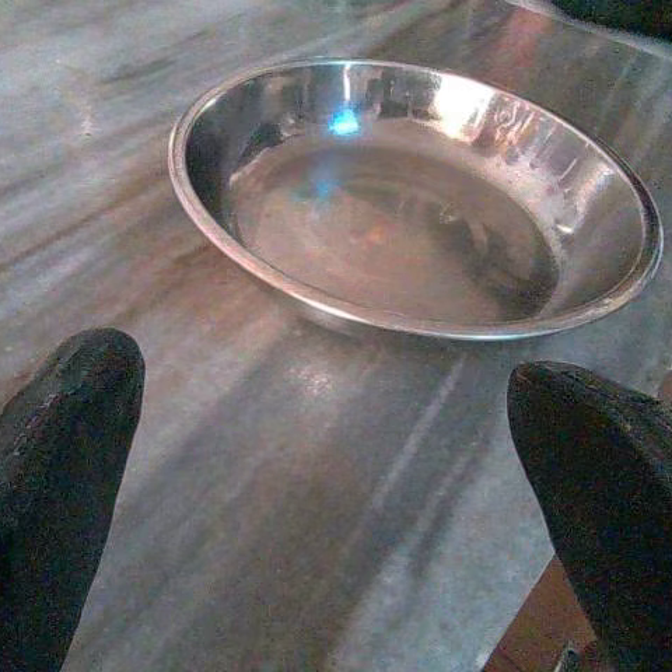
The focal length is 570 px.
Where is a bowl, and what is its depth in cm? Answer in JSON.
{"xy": [412, 199], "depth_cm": 21.3}
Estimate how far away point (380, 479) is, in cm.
13.6
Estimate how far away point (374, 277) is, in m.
0.18
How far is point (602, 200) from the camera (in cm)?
20.2
